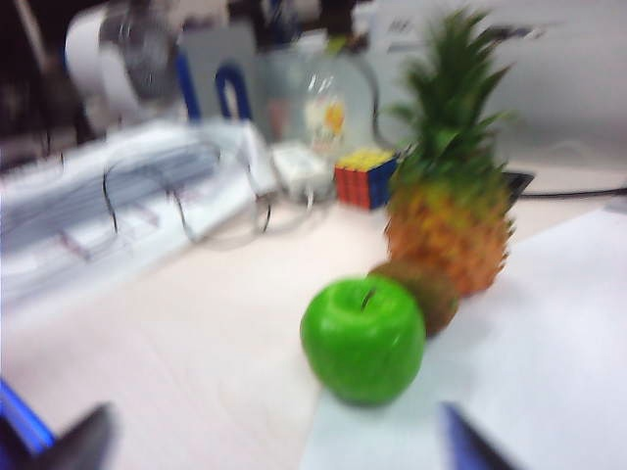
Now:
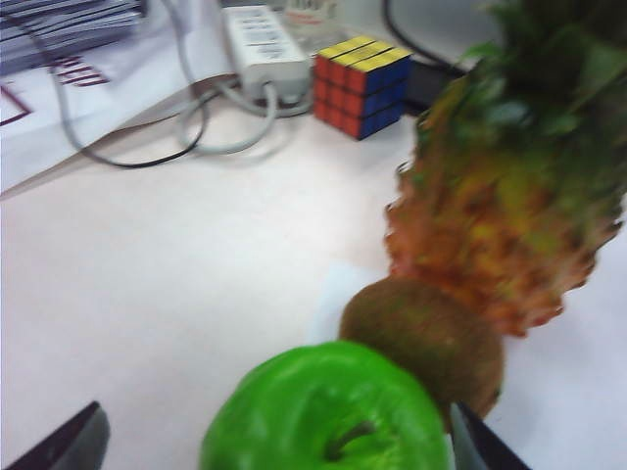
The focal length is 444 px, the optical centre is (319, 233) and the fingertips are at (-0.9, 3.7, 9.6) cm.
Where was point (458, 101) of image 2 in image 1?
[401, 167]
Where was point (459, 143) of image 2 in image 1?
[405, 185]
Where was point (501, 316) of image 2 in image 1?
[456, 274]
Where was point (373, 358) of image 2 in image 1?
[377, 278]
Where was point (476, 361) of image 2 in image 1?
[434, 284]
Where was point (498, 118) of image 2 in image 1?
[418, 170]
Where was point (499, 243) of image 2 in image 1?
[437, 227]
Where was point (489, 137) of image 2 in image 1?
[416, 179]
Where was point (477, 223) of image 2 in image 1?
[423, 220]
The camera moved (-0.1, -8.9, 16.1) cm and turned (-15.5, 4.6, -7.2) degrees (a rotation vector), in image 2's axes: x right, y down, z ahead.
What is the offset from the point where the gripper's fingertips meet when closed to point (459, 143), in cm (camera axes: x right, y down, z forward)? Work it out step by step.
Match in image 1: (405, 185)
Lens distortion: small
Corrected for the turn = (405, 185) rotated by (15.5, -4.6, 7.2) degrees = (386, 68)
Parallax in y = 68 - 143 = -75 px
Pixels from centre = 68 - 233 = -165 px
Depth = (focal length * move down - pixels from centre * move ahead) / parallax = (444 * (-8.9) - (-165) * 16.1) / (-75) = (-3951.6 - (-2656.5)) / (-75) = -1295.1 / (-75) = 17.3 cm
Right of the camera = (x - centre x) * depth / focal length = (459 - 319) * 17.3 / 444 = 5.5 cm
Down from the camera = (y - centre y) * depth / focal length = (143 - 233) * 17.3 / 444 = -3.5 cm
From the fingertips = (right, down, depth) - fingertips = (5.5, -3.5, 17.3) - (-0.9, 3.7, 9.6) = (6.4, -7.2, 7.7) cm
Would the fingertips close on that exact spot? no
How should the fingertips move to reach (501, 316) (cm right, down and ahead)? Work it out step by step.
Match in image 1: (456, 274)
Lens distortion: small
Corrected for the turn = (456, 274) rotated by (15.5, -4.6, 7.2) degrees = (420, 168)
Parallax in y = 168 - 316 = -148 px
Pixels from centre = 168 - 233 = -65 px
Depth = (focal length * move down - pixels from centre * move ahead) / parallax = (444 * (-8.9) - (-65) * 16.1) / (-148) = (-3951.6 - (-1046.5)) / (-148) = -2905.1 / (-148) = 19.6 cm
Right of the camera = (x - centre x) * depth / focal length = (501 - 319) * 19.6 / 444 = 8.0 cm
Down from the camera = (y - centre y) * depth / focal length = (316 - 233) * 19.6 / 444 = 3.7 cm
From the fingertips = (right, down, depth) - fingertips = (8.0, 3.7, 19.6) - (-0.9, 3.7, 9.6) = (8.9, 0.0, 10.0) cm
Would the fingertips close on that exact spot? no
